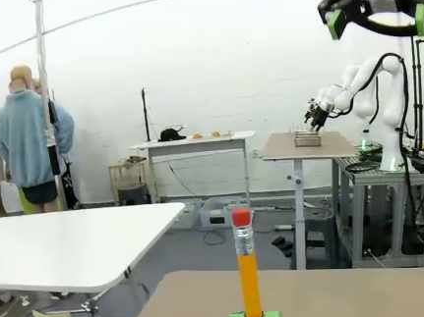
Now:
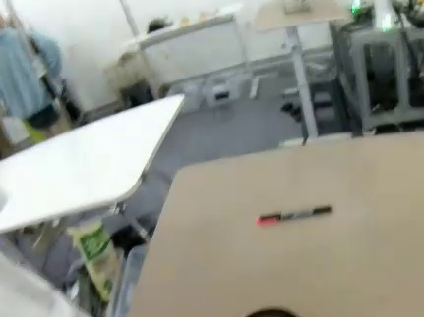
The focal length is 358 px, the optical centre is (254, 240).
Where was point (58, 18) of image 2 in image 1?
[79, 101]
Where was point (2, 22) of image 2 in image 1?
[29, 81]
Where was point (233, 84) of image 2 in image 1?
[229, 211]
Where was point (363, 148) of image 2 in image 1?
[371, 277]
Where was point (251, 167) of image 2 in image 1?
hidden
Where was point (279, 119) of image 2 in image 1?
[269, 252]
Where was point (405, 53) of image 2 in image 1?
[405, 197]
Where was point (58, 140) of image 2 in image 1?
[51, 215]
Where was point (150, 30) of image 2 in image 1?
[161, 139]
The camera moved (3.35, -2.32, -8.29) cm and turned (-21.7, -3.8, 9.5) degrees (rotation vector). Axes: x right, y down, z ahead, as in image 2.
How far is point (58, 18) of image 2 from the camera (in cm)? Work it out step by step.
Same point in image 1: (79, 101)
Lens distortion: too large to triangulate
Estimated depth ≈ 328.6 cm
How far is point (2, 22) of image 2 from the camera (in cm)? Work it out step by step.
Same point in image 1: (29, 81)
Lens distortion: too large to triangulate
Estimated depth ≈ 162.1 cm
